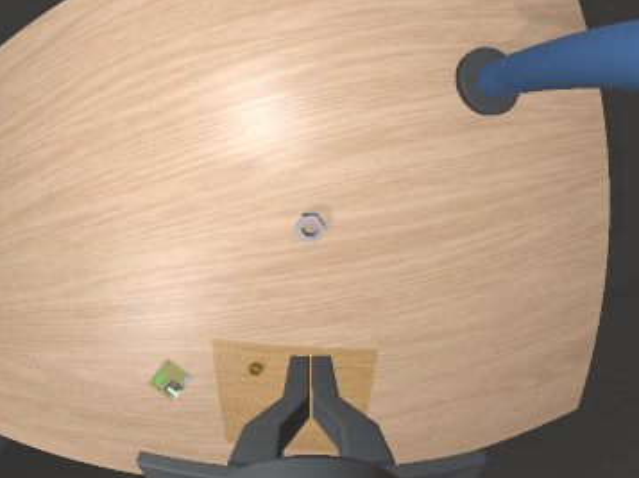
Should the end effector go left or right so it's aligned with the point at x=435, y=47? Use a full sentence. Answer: For alignment with the point at x=435, y=47, the direction of travel is right.
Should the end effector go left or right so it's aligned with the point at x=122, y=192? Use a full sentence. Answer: For alignment with the point at x=122, y=192, the direction of travel is left.
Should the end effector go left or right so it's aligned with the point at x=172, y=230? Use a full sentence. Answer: For alignment with the point at x=172, y=230, the direction of travel is left.
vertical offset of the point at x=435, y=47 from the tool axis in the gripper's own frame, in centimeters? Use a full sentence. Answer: To line the gripper up with the point at x=435, y=47 in its own frame, it must move 20.9 cm up.
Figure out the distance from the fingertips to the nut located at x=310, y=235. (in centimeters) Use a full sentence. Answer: The gap from the gripper tips to the nut located at x=310, y=235 is around 27.7 cm.
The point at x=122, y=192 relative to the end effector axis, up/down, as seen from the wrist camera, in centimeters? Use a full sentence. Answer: To line the gripper up with the point at x=122, y=192 in its own frame, it must move 1.9 cm up.
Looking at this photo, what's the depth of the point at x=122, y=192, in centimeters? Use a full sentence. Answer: The camera is separated from the point at x=122, y=192 by 43.2 cm.
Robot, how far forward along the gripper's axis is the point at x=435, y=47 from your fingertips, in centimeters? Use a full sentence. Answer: The point at x=435, y=47 lies ahead of the gripper tips, along the gripper axis, by 29.7 cm.
